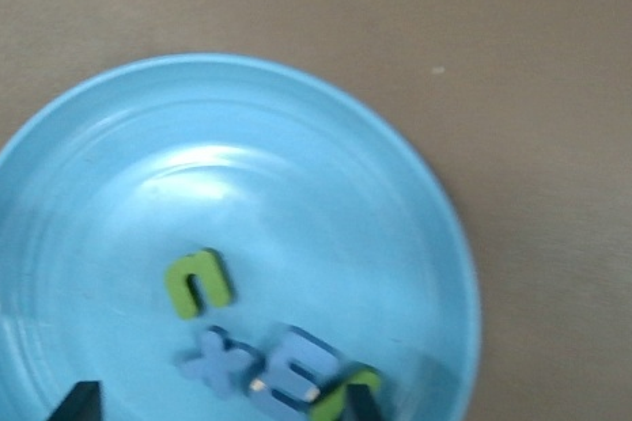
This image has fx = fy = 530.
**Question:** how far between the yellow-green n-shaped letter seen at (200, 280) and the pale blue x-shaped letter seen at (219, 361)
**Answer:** ~3.4 centimetres.

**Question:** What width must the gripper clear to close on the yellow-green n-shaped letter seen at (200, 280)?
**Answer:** ~2.5 centimetres.

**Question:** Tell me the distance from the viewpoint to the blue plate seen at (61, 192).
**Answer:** ~20.8 centimetres.

